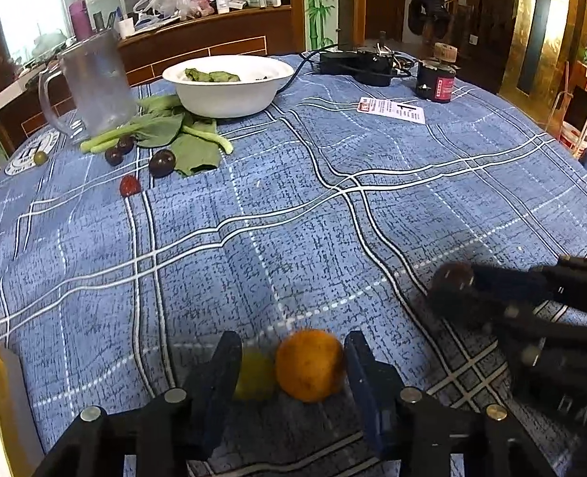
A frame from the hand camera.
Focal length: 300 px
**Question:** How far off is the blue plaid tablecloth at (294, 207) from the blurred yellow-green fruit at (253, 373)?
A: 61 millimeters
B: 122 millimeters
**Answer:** B

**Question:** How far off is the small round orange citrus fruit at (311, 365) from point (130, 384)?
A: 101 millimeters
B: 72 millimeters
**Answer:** A

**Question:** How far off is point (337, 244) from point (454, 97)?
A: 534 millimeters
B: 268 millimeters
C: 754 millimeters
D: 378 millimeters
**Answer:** D

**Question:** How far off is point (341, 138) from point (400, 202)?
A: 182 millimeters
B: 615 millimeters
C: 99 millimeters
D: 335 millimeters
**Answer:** C

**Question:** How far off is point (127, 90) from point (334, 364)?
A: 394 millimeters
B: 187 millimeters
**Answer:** A

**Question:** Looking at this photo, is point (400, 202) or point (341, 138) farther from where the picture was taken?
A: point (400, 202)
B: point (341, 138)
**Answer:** B

